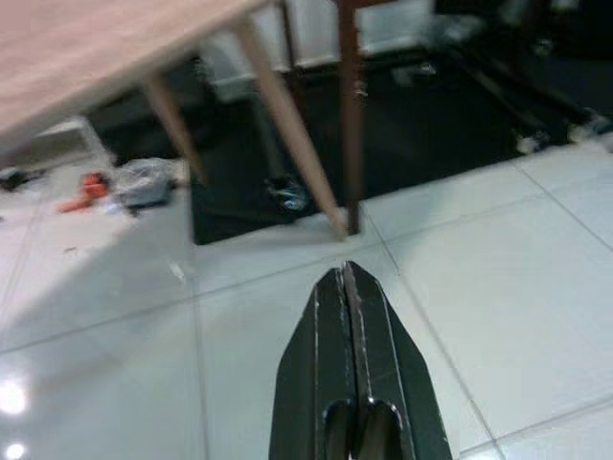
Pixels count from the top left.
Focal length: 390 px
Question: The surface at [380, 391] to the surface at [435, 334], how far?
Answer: Approximately 87.1 centimetres.

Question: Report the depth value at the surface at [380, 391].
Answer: Around 6.7 centimetres.

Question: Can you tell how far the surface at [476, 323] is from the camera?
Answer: About 87.6 centimetres from the camera.

